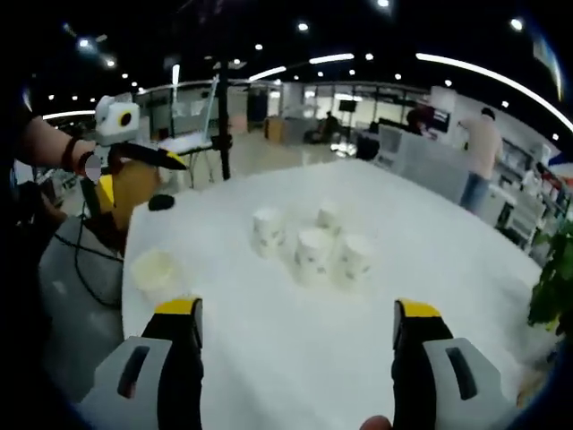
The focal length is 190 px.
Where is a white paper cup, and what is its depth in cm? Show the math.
Location: (329, 212)
Endpoints: (317, 214), (339, 219)
Span in pixels = √((339 − 317)² + (219 − 214)²) = 23 px
Real span ≈ 4.4 cm
Depth = focal length × real span / span in pixels = 190 × 4.4 / 23 = 36.3 cm
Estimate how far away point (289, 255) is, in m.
0.372
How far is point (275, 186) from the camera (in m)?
0.658
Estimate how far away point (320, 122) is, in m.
4.855
